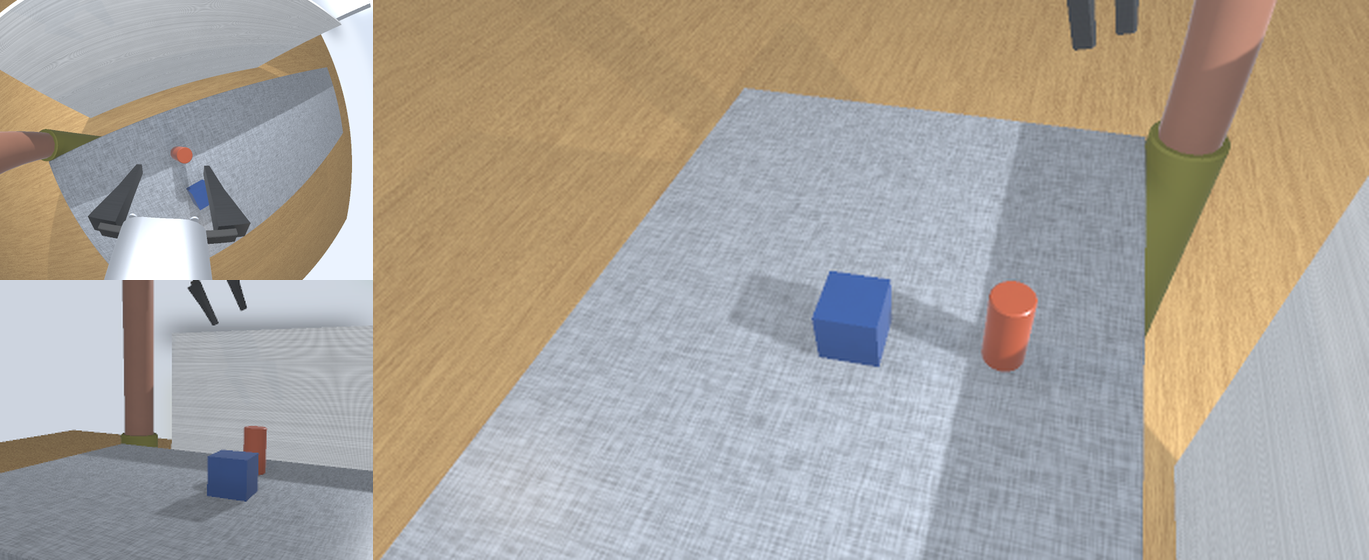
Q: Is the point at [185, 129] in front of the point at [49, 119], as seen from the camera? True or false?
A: true
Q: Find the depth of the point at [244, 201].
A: ~51.6 centimeters
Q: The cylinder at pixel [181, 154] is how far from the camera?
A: ~36.8 centimeters
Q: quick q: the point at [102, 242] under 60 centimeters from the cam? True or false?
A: true
